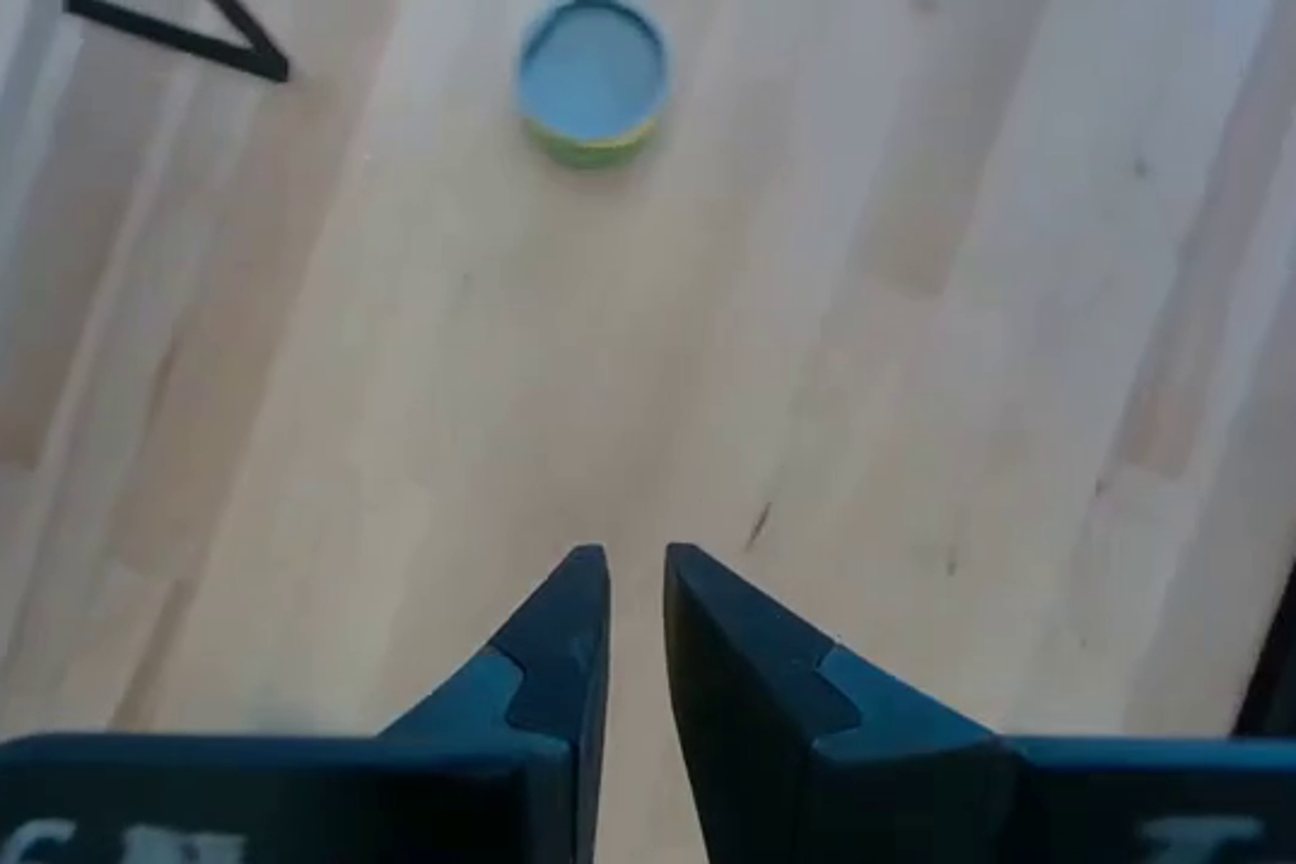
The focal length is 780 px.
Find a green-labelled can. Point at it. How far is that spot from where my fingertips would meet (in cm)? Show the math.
Where the fingertips would meet: pixel (627, 579), depth ≈ 11.0 cm
Green-labelled can: pixel (592, 73), depth ≈ 33.9 cm
Forward = object depth - fingertip depth = 33.9 - 11.0 = 22.9 cm
Right of the fingertips ≈ 0.6 cm
Down from the fingertips ≈ -18.0 cm
Distance = sqrt(forward^2 + right^2 + down^2) = sqrt(22.9^2 + 0.6^2 + (-18.0)^2) = 29.1 cm
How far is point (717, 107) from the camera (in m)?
0.363
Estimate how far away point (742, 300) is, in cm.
36.3
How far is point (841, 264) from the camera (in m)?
0.361
